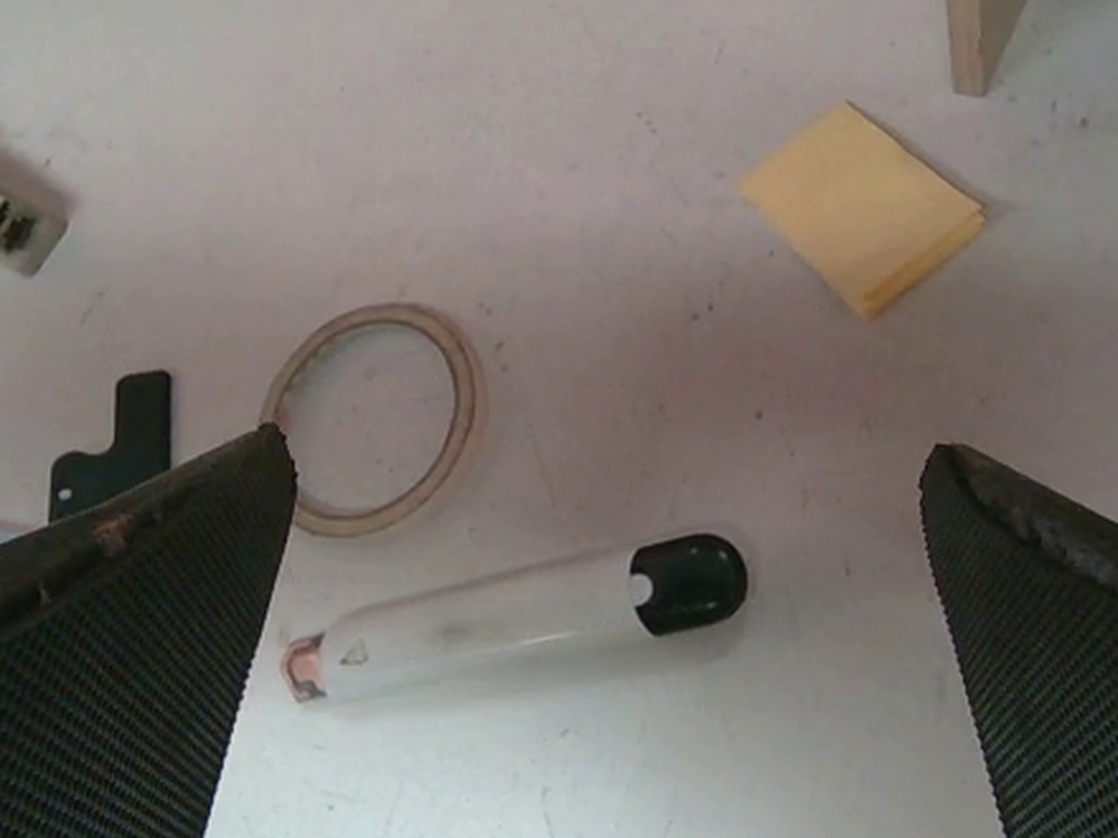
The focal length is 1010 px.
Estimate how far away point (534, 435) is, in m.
0.358
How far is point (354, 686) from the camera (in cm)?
33.0
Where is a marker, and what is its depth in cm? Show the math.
Position in the image: (522, 618)
Edge pixels: (505, 573), (521, 650)
Size in the image = √((521 − 505)² + (650 − 573)²) = 79 px
Physical size ≈ 2.6 cm
Depth = focal length × physical size / size in the image = 1010 × 2.6 / 79 = 33.2 cm
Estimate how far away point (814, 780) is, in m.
0.283
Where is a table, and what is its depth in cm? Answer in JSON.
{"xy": [646, 29], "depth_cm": 41.9}
